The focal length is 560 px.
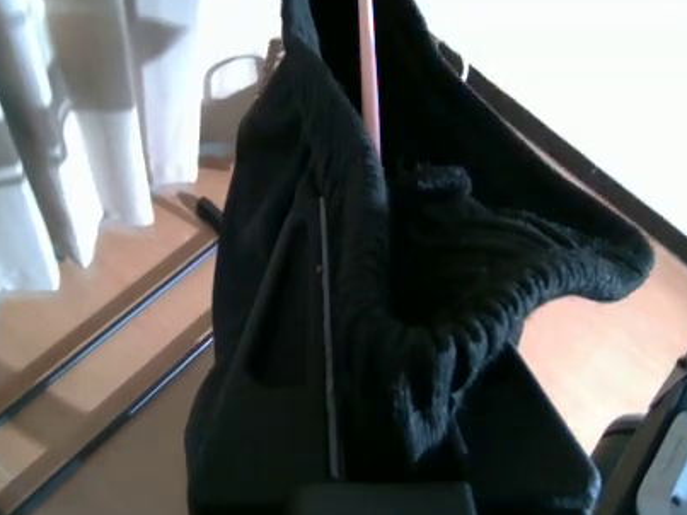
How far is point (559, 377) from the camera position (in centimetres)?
147.5

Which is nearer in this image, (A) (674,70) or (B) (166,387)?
(B) (166,387)

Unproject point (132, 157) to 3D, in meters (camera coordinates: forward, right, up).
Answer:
(1.103, -0.429, 0.202)

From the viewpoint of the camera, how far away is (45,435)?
1.078 meters

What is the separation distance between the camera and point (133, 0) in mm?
864

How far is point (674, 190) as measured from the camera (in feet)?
5.508

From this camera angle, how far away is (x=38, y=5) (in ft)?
2.456

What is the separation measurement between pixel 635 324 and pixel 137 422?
1.350 metres

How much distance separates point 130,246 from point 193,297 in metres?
0.198

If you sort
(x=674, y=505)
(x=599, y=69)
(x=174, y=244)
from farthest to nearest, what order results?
1. (x=599, y=69)
2. (x=174, y=244)
3. (x=674, y=505)

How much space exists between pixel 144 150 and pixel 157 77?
23.5 centimetres

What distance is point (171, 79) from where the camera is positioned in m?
1.051

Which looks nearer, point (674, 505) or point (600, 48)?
point (674, 505)

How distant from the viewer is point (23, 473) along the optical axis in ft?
3.414

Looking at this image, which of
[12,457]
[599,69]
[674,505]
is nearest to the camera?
[674,505]

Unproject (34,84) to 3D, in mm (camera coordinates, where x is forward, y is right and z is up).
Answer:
(730, -421, 236)

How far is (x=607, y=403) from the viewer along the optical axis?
1483 mm

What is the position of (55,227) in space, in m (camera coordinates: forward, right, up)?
(1.055, -0.562, 0.058)

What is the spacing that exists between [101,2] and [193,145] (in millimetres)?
519

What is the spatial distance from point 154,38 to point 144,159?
36.5cm

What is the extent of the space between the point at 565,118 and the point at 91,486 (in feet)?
5.321

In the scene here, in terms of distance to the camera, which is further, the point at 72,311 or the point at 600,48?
the point at 600,48

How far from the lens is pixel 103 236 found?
4.249ft
